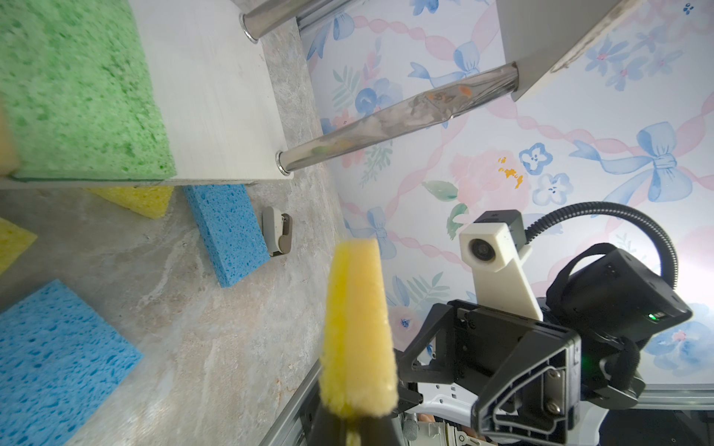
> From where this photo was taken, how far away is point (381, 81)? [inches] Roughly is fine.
Its depth is about 25 in.
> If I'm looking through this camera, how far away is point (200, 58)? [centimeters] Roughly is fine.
Estimated at 23 cm.
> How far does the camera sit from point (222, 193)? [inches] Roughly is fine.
Around 11 in.
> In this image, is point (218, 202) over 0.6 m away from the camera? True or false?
False
